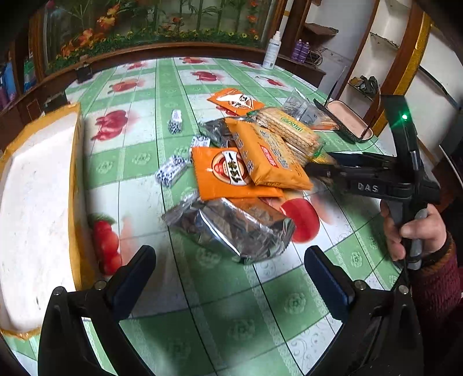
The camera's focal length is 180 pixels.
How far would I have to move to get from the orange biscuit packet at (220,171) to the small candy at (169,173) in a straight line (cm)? 5.3
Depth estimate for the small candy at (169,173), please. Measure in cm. 16.9
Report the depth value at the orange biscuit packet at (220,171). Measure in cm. 15.7
